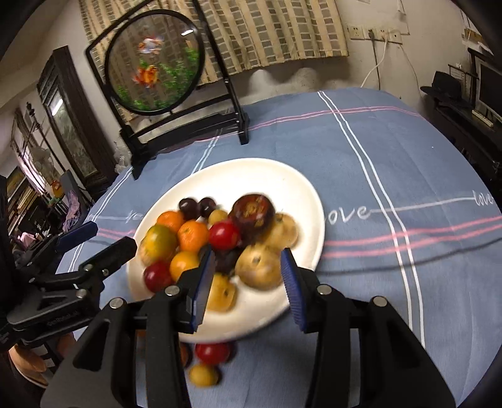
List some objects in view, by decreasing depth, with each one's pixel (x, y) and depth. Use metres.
1. dark purple grape: [207, 205]; 0.249 m
2. white plate: [290, 192]; 0.234 m
3. orange fruit: [173, 220]; 0.232 m
4. small yellow fruit: [217, 215]; 0.232 m
5. dark purple grape: [189, 208]; 0.227 m
6. orange fruit: [193, 235]; 0.207 m
7. orange fruit: [183, 261]; 0.182 m
8. dark purple grape: [226, 261]; 0.178 m
9. red tomato: [157, 276]; 0.176 m
10. red tomato: [224, 235]; 0.175 m
11. yellow potato: [258, 267]; 0.158 m
12. small yellow fruit: [222, 297]; 0.153 m
13. red tomato: [214, 354]; 0.123 m

